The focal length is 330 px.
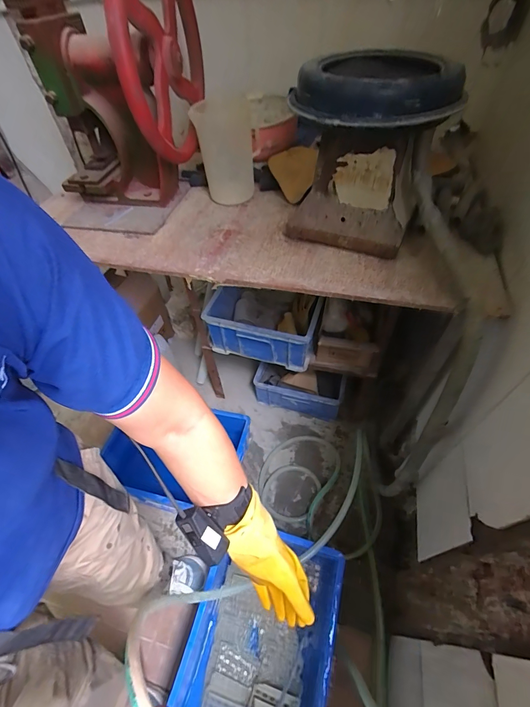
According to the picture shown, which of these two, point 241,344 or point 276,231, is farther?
point 241,344

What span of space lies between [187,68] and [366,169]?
21.13 inches

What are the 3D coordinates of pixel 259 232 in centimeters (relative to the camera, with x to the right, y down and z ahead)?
(-1.2, -27.9, 75.3)

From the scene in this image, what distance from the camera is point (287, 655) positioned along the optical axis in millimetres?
874

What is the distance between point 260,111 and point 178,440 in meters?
0.860

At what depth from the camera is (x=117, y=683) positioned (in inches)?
27.18

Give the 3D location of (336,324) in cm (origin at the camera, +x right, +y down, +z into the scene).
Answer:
(23.7, -9.4, 107.5)

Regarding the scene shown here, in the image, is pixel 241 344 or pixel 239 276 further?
pixel 241 344

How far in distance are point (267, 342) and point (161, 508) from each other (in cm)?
70.7

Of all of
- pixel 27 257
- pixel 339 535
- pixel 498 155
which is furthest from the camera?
pixel 339 535

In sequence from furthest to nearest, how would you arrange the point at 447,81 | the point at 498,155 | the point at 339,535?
the point at 339,535
the point at 498,155
the point at 447,81

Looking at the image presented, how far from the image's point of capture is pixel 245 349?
3.566 ft

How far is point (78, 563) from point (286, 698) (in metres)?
0.714

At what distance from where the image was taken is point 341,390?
3.992 feet

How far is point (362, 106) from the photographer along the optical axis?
0.491 meters

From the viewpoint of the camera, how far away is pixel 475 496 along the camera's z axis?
0.584m

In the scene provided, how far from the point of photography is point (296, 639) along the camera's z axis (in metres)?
0.892

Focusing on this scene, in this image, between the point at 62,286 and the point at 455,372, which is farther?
the point at 455,372

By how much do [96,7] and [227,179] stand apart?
635 millimetres

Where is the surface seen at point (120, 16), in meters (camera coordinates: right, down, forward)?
(-0.221, -0.516, 0.499)

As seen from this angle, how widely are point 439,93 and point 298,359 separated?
27.78 inches

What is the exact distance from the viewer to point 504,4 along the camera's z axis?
814 millimetres

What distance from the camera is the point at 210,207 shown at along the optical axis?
0.859 meters
